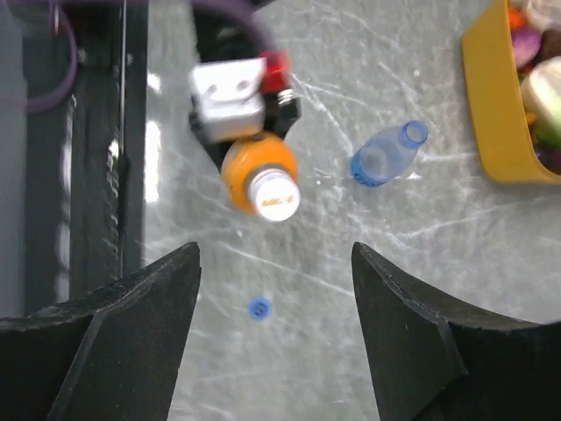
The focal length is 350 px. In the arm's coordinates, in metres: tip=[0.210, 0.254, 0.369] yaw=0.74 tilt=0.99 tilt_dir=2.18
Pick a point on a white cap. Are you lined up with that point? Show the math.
White cap: pixel (273, 195)
Spot straight below the gripper: (237, 245)
Gap right in the image ~ 0.008 m
Gap up in the image ~ 0.033 m
Image right, in the arm's axes = (cos(yaw), sin(yaw)) = (cos(0.74), sin(0.74)) = (0.738, 0.674)
Image up, in the arm's axes = (-sin(yaw), cos(yaw)) = (-0.674, 0.738)
Move = gap right * image right + gap up * image up = 0.008 * (0.738, 0.674) + 0.033 * (-0.674, 0.738) = (-0.016, 0.030) m
New position = tip + move = (0.210, 0.254) + (-0.016, 0.030) = (0.194, 0.284) m
Length of the move = sqrt((-0.016)**2 + 0.030**2) = 0.034 m
Lined up (within 0.02 m)? 0.034 >= 0.02, so no
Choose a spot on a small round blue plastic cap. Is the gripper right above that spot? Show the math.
Small round blue plastic cap: pixel (259, 307)
Spot straight below the gripper: (237, 245)
Gap right in the image ~ 0.033 m
Gap up in the image ~ -0.088 m
Image right, in the arm's axes = (cos(yaw), sin(yaw)) = (cos(0.74), sin(0.74)) = (0.738, 0.674)
Image up, in the arm's axes = (-sin(yaw), cos(yaw)) = (-0.674, 0.738)
Move = gap right * image right + gap up * image up = 0.033 * (0.738, 0.674) + (-0.088) * (-0.674, 0.738) = (0.084, -0.043) m
New position = tip + move = (0.210, 0.254) + (0.084, -0.043) = (0.294, 0.211) m
Length of the move = sqrt(0.084**2 + (-0.043)**2) = 0.094 m
Lined up (within 0.02 m)? 0.094 >= 0.02, so no
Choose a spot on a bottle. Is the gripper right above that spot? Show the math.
Bottle: pixel (384, 157)
Spot straight below the gripper: (237, 245)
Gap right in the image ~ 0.175 m
Gap up in the image ~ 0.112 m
Image right, in the arm's axes = (cos(yaw), sin(yaw)) = (cos(0.74), sin(0.74)) = (0.738, 0.674)
Image up, in the arm's axes = (-sin(yaw), cos(yaw)) = (-0.674, 0.738)
Move = gap right * image right + gap up * image up = 0.175 * (0.738, 0.674) + 0.112 * (-0.674, 0.738) = (0.054, 0.201) m
New position = tip + move = (0.210, 0.254) + (0.054, 0.201) = (0.264, 0.455) m
Length of the move = sqrt(0.054**2 + 0.201**2) = 0.208 m
Lined up (within 0.02 m)? 0.208 >= 0.02, so no
